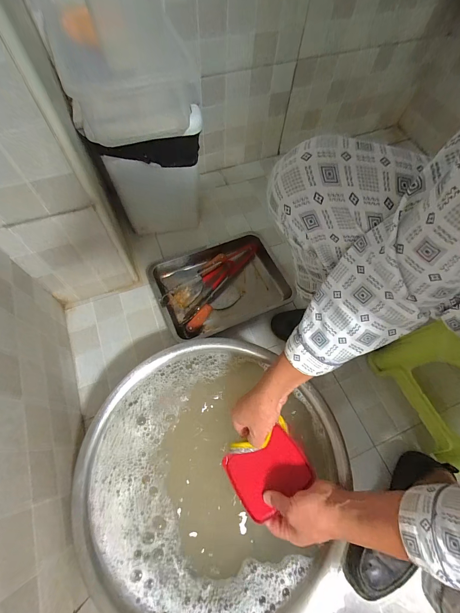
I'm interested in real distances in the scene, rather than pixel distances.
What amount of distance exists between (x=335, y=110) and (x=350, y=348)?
1007 mm

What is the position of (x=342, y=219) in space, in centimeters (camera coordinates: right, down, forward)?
(13.3, -10.3, 32.6)

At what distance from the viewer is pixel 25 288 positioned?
1.896 ft

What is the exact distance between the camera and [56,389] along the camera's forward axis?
57.0cm

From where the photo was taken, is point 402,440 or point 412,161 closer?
point 412,161

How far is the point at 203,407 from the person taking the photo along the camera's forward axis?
513 mm

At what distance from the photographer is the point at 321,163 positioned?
1.015 feet

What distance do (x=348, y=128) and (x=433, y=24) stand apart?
33.7 cm

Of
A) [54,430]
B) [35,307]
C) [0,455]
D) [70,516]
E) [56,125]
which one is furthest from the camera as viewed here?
[35,307]

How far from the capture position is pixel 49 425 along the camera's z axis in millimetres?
498

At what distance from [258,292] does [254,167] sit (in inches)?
19.85

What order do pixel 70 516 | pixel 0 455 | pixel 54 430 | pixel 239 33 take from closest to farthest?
pixel 0 455 < pixel 70 516 < pixel 54 430 < pixel 239 33

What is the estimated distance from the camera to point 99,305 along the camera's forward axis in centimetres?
73.6

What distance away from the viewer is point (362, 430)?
2.124 feet

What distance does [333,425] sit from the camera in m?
0.519

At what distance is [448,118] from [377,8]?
1.997ft

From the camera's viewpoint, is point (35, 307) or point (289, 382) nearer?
point (289, 382)

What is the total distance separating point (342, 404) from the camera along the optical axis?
0.670m

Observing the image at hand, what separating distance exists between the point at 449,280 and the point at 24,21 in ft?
2.778

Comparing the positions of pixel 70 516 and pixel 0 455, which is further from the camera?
pixel 70 516

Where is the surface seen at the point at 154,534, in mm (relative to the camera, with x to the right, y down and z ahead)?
(-118, 357, 431)

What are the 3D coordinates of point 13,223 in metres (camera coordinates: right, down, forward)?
(-0.385, -0.148, 0.491)

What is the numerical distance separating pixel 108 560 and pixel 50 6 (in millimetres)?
979
